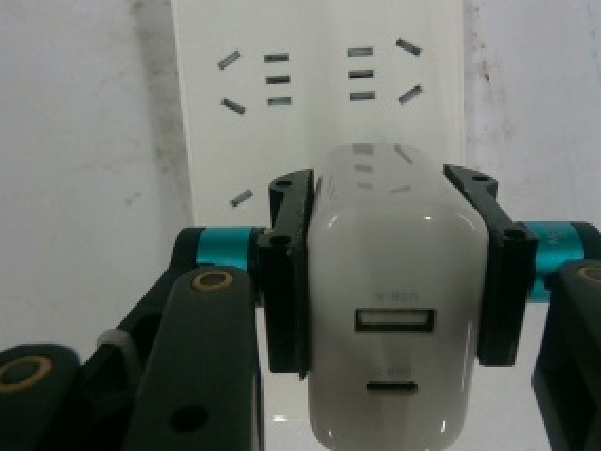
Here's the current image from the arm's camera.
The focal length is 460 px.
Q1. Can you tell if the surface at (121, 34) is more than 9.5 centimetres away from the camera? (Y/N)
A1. Y

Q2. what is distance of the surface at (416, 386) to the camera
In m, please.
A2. 0.088 metres

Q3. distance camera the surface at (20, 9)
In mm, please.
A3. 178 millimetres

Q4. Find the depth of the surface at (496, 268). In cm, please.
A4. 8.0 centimetres

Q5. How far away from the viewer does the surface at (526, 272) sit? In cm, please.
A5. 8.0 centimetres

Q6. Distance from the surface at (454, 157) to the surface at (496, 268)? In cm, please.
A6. 6.3 centimetres

